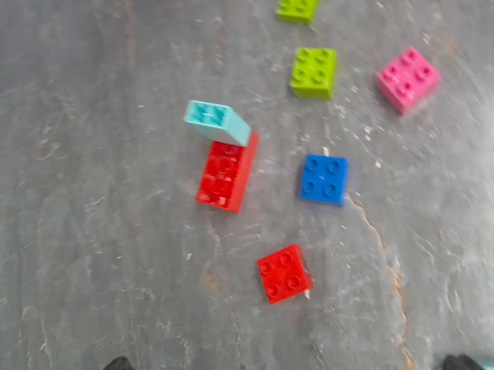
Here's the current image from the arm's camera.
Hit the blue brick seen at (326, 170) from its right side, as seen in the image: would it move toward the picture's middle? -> yes
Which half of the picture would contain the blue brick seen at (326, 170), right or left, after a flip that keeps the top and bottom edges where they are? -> left
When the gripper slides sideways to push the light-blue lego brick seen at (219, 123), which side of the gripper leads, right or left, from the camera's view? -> left
